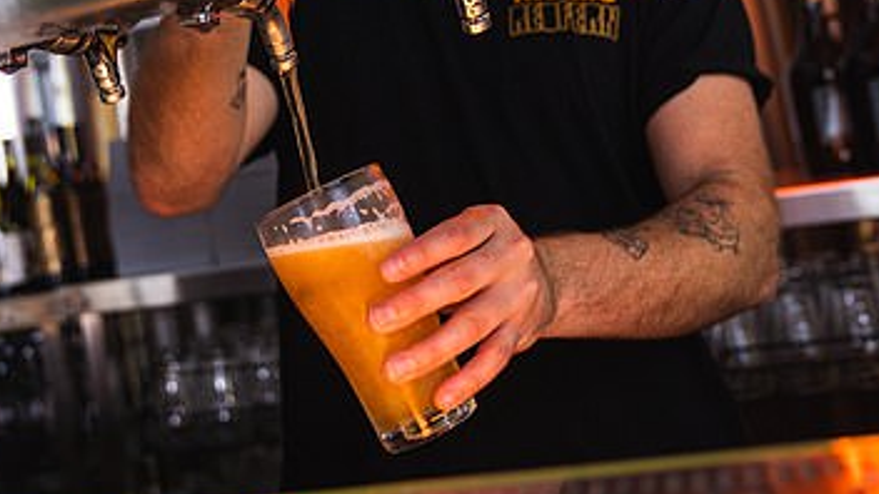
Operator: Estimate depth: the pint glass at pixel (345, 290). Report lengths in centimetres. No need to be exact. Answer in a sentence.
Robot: The distance from the camera to the pint glass at pixel (345, 290) is 124 centimetres.
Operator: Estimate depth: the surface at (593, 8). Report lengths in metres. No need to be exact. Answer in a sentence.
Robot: The range from the camera to the surface at (593, 8) is 1.85 metres.
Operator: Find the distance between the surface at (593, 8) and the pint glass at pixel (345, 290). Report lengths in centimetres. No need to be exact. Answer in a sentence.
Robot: distance from the surface at (593, 8) to the pint glass at pixel (345, 290) is roughly 68 centimetres
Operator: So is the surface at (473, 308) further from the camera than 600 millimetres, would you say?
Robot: Yep.
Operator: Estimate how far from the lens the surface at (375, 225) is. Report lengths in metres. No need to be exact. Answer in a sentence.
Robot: The surface at (375, 225) sits 1.24 metres from the camera.
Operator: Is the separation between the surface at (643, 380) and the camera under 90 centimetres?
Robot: Nope.
